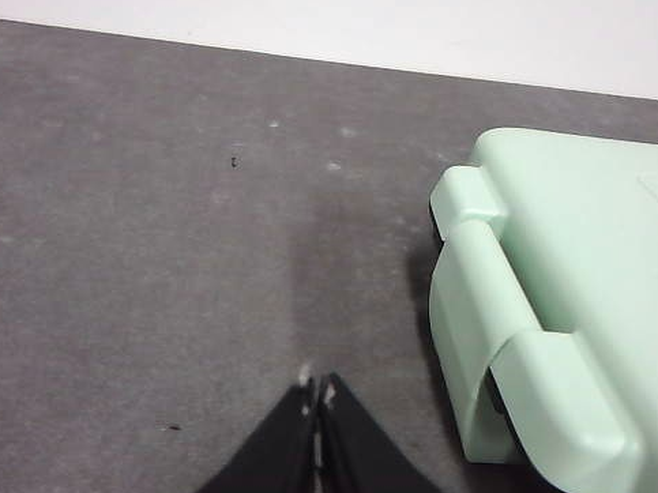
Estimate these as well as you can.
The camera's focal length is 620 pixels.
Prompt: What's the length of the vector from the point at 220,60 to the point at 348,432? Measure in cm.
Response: Approximately 60.3 cm.

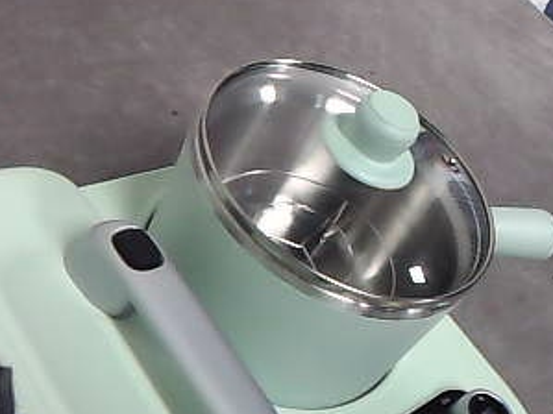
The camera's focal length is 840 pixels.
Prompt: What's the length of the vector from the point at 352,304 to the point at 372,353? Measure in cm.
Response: Approximately 4.3 cm.

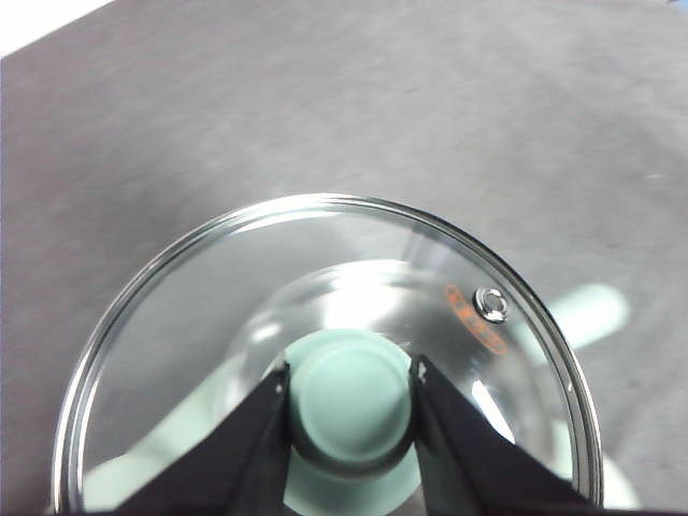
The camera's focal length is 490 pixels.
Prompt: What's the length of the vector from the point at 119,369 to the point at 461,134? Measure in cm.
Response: Approximately 41.2 cm.

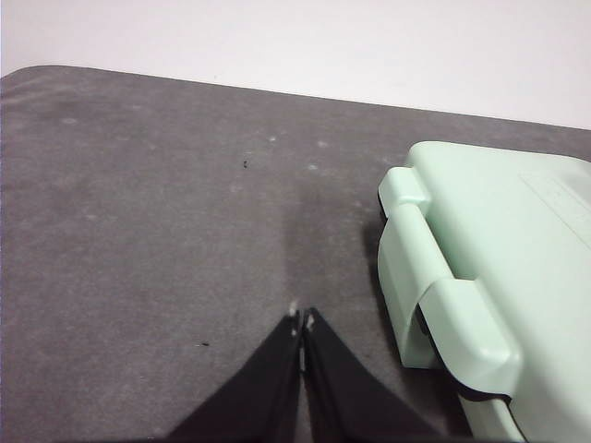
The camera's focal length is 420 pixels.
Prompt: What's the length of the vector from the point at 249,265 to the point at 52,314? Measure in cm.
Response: Approximately 12.9 cm.

